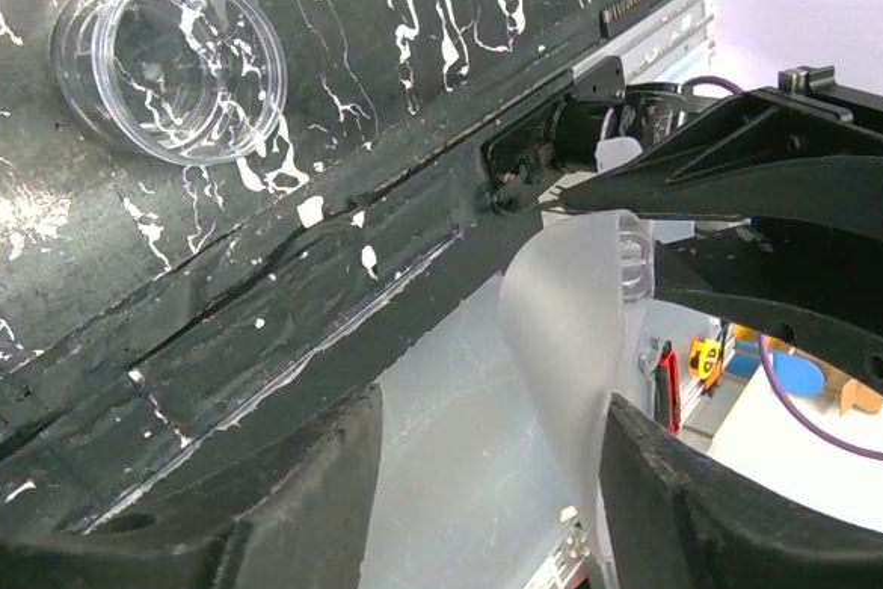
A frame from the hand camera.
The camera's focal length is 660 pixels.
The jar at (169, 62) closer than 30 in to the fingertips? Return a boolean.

True

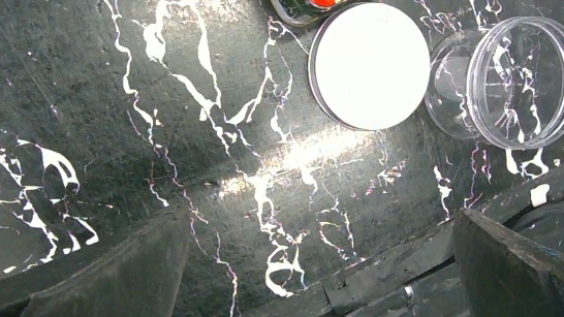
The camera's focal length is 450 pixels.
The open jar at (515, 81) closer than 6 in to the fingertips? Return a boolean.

False

